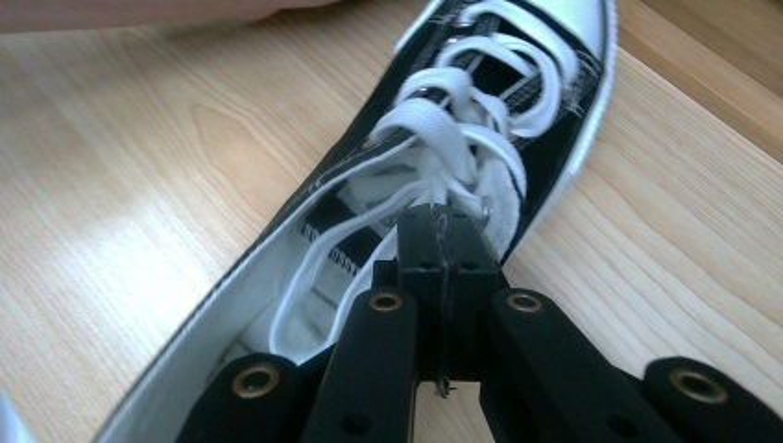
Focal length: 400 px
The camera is 0.169 m above the work surface.
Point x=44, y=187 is 0.000 m above the work surface.
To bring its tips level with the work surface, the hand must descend 0.060 m.
